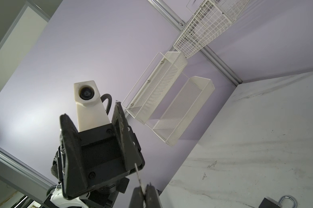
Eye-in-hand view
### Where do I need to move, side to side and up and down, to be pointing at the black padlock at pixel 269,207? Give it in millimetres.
right: 297; down: 233

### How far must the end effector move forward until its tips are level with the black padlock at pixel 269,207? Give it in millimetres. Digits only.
126

